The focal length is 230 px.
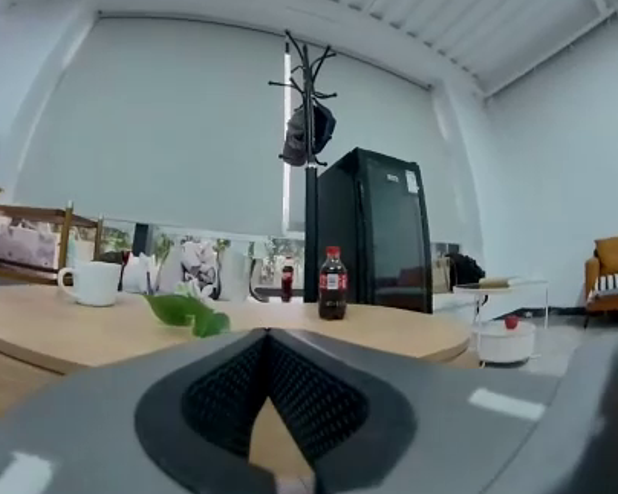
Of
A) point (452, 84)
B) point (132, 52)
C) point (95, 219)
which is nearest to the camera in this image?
point (95, 219)

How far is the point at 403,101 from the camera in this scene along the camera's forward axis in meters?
2.06

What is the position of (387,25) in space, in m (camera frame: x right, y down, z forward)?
(0.932, -2.263, 1.770)

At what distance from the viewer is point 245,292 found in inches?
42.75

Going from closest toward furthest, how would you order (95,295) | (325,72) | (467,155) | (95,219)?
(95,295)
(95,219)
(325,72)
(467,155)

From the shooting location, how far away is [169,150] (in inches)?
44.98

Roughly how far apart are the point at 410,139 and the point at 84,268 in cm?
242.8

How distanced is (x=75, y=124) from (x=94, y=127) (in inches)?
5.76

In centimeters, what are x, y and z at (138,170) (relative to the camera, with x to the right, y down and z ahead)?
(-97.5, -42.9, 106.0)

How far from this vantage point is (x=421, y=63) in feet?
6.62

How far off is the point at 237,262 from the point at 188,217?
0.41m

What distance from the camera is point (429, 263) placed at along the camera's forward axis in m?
1.00

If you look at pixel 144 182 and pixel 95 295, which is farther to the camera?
pixel 144 182

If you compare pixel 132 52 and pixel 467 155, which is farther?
pixel 467 155

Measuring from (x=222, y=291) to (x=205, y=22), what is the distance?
2184 millimetres

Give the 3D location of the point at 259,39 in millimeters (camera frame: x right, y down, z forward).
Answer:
(-364, -1775, 1481)

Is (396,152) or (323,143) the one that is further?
(396,152)

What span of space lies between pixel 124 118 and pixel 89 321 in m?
1.45

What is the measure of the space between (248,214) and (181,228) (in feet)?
1.31

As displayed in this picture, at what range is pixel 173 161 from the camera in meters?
1.15

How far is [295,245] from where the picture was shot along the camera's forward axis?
1515mm

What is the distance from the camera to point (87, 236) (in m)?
1.01

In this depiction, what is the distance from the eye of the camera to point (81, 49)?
2.790ft
